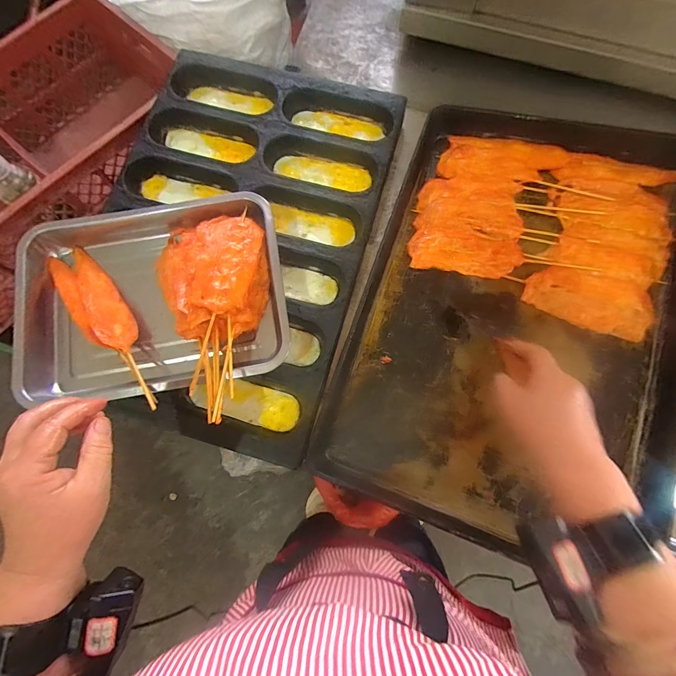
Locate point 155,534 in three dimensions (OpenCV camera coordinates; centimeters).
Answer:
(-58.0, 62.5, 112.3)

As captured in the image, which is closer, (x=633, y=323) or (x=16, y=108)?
(x=633, y=323)

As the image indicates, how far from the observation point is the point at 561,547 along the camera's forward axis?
0.268m

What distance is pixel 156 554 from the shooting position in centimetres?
111.6

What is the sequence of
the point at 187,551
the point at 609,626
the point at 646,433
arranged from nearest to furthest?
the point at 609,626
the point at 646,433
the point at 187,551

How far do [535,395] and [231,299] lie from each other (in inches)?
14.13

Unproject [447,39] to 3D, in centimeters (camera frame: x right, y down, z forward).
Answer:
(21.7, -59.0, 69.9)

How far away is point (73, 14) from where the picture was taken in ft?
2.457

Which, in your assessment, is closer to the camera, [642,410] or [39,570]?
[39,570]

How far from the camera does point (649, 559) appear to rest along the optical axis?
0.837ft

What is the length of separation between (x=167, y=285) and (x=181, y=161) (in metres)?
0.219

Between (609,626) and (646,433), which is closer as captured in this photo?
(609,626)

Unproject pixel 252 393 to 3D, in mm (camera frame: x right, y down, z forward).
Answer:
(-123, 80, 508)

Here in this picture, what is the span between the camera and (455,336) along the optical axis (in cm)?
51.2

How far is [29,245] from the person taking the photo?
19.05 inches

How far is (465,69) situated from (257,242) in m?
0.646

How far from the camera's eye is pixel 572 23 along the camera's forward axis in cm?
66.5

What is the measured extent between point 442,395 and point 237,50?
771mm

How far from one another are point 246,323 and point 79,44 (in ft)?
2.752

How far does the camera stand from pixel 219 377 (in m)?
0.435

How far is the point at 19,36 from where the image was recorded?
710mm

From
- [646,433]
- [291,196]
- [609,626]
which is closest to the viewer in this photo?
[609,626]

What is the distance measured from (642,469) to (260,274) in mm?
534
